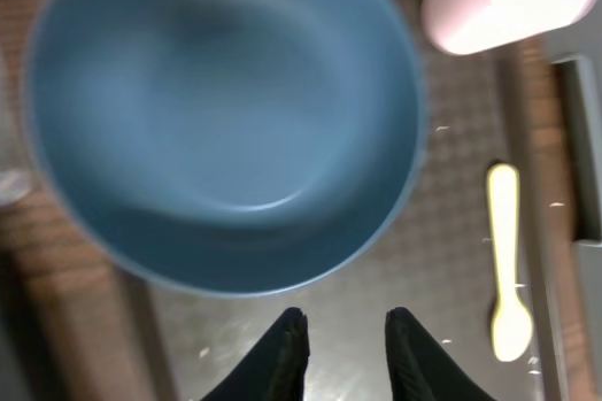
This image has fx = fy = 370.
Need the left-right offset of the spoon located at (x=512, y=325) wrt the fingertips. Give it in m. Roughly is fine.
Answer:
Around 0.14 m to the right.
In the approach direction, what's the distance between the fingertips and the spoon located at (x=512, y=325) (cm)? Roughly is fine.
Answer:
Approx. 15 cm.
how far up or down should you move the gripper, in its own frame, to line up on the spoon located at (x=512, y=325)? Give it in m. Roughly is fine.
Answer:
The gripper should go 0.15 m down.
